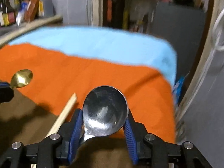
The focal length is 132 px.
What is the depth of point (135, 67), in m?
0.25
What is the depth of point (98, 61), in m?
0.28
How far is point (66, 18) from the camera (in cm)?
77.5
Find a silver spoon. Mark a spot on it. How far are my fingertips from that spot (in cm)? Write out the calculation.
Where the fingertips would meet: pixel (101, 114), depth ≈ 12.9 cm
Silver spoon: pixel (105, 110), depth ≈ 11.0 cm
Ahead = object depth - fingertip depth = 11.0 - 12.9 = -1.9 cm
Right of the fingertips ≈ 0.3 cm
Down from the fingertips ≈ -0.9 cm
Straight-line distance = √(ahead² + right² + down²) = √((-1.9)² + 0.3² + (-0.9)²) = 2.1 cm
